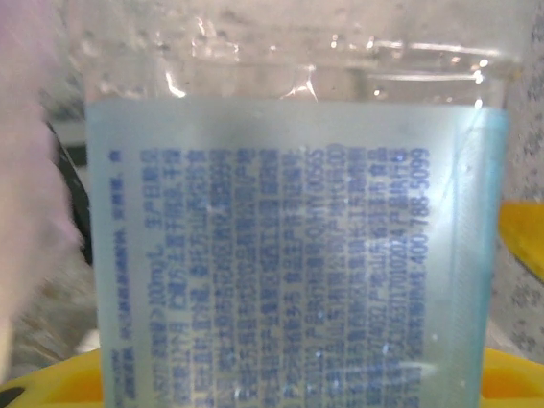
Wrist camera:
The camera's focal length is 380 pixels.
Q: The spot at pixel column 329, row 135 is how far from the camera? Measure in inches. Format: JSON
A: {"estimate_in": 2}
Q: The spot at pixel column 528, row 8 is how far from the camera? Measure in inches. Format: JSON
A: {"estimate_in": 22}
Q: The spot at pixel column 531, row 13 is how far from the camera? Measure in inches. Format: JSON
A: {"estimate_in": 22}
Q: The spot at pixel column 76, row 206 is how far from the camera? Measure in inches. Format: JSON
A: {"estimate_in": 15}
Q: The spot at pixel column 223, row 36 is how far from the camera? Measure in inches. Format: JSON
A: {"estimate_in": 2}
